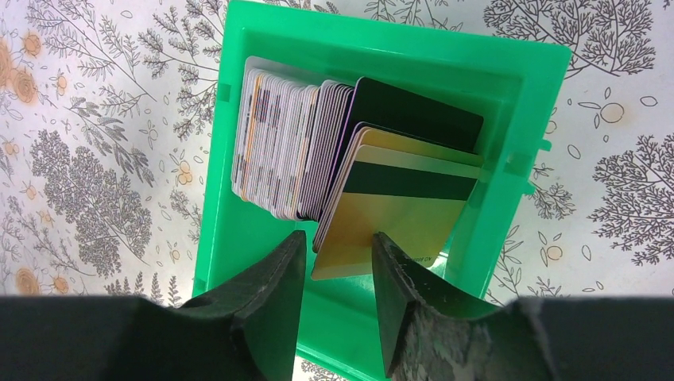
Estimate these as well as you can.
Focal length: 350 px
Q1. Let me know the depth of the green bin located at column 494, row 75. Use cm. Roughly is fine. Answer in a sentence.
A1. The camera sees the green bin at a depth of 10 cm.

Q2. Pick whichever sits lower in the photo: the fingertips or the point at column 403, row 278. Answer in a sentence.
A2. In the photo, the point at column 403, row 278 appears lower than the fingertips.

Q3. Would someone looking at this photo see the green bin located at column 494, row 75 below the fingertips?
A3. No.

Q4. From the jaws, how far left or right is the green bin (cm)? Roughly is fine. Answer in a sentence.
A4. The TCP must translate sideways to align with the green bin, by 5 cm right.

